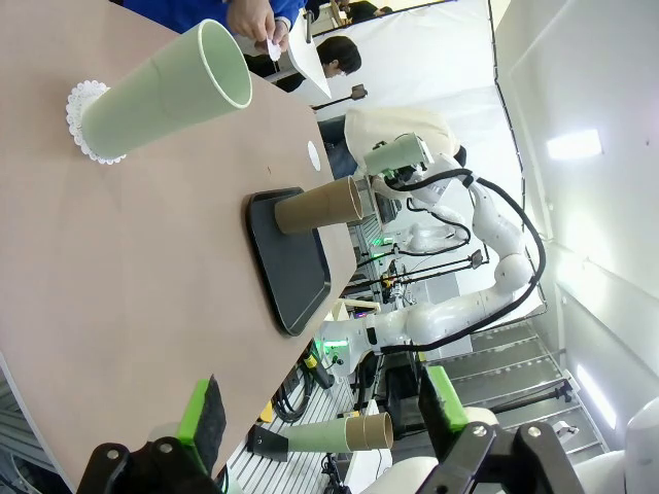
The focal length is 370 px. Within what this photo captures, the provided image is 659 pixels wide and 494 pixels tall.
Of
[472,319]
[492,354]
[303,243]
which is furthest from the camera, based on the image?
[492,354]

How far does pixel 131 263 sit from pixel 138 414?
0.484 ft

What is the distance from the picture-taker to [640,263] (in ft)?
6.543

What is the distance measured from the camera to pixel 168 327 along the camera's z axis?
1.215 ft

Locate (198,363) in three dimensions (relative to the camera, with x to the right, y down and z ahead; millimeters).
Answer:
(-148, 131, 402)

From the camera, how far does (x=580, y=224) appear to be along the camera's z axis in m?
2.839

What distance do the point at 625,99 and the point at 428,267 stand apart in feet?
6.394

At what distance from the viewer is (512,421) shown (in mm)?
3216

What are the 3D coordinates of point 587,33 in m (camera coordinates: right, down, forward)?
(1.797, -1.495, 1.794)

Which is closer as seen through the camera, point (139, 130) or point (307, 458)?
point (139, 130)

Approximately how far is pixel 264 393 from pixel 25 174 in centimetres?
42.8

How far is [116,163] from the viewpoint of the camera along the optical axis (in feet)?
1.125

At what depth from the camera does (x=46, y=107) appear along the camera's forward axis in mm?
255

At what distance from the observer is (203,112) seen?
0.930 feet

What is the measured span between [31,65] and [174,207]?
0.243 m

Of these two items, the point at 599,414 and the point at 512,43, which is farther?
the point at 512,43

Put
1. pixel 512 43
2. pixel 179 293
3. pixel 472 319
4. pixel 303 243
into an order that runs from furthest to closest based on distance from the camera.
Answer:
pixel 512 43 → pixel 472 319 → pixel 303 243 → pixel 179 293

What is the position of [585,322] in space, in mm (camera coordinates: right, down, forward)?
(2634, 734, 3113)

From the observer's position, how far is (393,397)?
3360mm

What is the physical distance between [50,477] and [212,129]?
0.519 meters

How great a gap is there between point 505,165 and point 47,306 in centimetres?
367.4

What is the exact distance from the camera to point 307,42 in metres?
1.554

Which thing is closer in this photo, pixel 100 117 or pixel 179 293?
pixel 100 117
